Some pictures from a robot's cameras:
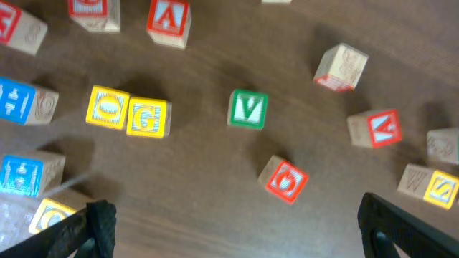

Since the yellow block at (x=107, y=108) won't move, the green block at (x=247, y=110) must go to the left in the image to meet it.
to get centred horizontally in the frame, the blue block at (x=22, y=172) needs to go right.
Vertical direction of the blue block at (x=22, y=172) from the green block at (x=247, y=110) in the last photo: down
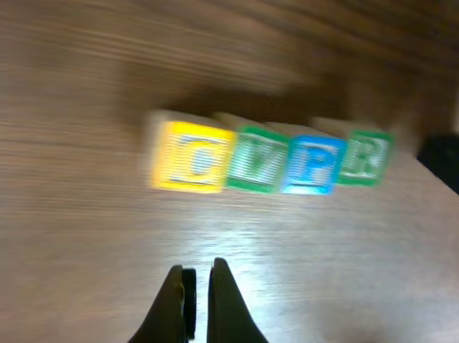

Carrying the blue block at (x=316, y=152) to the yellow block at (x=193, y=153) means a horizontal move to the left in the frame.
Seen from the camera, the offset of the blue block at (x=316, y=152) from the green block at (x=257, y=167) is 2.9 centimeters to the right, 0.7 centimeters up and 0.6 centimeters forward.
